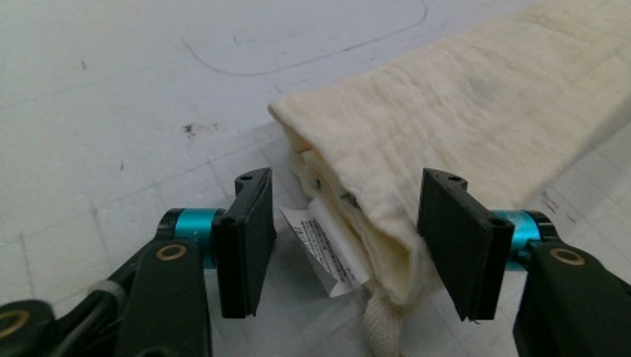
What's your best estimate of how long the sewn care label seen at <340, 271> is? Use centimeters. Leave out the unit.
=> 2.6
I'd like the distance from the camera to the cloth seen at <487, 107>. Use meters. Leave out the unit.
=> 0.140
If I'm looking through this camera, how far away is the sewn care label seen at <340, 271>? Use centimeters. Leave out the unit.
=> 8.7
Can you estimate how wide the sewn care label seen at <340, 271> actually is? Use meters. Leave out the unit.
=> 0.012
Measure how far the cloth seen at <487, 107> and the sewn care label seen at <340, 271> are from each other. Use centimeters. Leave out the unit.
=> 10.3
